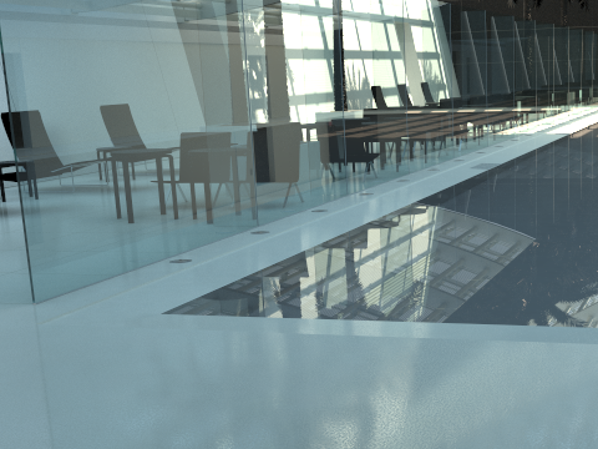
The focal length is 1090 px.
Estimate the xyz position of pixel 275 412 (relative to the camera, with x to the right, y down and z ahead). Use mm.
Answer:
(-112, 892, 5152)

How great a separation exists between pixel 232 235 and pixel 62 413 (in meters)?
5.86

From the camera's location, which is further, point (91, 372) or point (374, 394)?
point (91, 372)

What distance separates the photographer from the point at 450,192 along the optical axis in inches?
574

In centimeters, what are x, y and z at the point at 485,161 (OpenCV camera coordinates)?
(326, -110, 1905)

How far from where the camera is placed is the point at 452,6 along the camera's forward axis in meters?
19.4

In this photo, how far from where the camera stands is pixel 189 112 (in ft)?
34.0

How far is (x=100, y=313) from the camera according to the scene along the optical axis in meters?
7.81

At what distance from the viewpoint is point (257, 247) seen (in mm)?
10459

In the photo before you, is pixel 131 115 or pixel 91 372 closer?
pixel 91 372

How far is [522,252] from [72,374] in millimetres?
4767

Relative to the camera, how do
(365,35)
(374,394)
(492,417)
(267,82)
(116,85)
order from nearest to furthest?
(492,417)
(374,394)
(116,85)
(267,82)
(365,35)

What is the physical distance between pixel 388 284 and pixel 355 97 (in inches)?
259

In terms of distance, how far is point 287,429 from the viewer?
488 cm

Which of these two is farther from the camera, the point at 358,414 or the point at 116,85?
the point at 116,85

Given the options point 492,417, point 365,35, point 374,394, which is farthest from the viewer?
point 365,35

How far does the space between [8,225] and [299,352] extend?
7429mm

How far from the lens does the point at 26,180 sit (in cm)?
808

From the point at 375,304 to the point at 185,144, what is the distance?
3.28 m

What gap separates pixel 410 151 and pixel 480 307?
32.0 feet

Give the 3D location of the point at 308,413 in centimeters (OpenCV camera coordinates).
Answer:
(4, 89, 510)

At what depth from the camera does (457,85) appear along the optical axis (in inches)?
778

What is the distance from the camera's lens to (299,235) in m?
11.2
